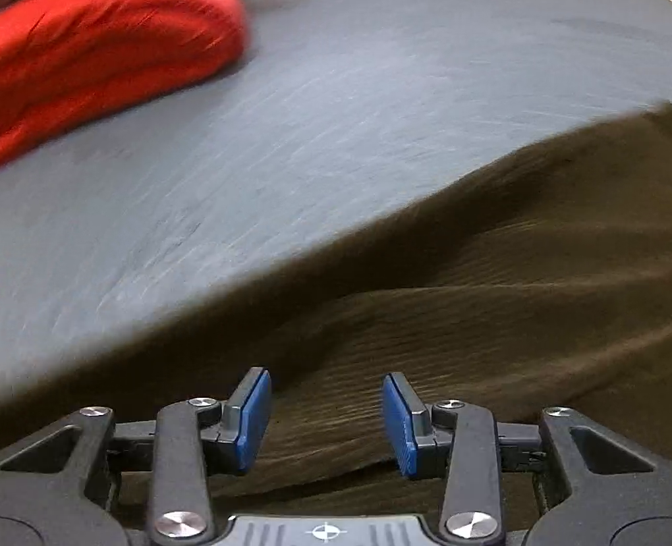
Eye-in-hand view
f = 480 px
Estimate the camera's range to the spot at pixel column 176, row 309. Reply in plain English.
0.436 metres from the camera.
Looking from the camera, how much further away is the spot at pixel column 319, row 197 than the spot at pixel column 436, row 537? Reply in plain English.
The gap is 0.446 metres.
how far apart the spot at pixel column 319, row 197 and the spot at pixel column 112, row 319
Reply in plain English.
They're about 0.244 metres apart.
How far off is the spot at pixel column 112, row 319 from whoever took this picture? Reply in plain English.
Depth: 0.445 metres.
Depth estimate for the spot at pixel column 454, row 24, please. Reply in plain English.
About 0.758 metres.
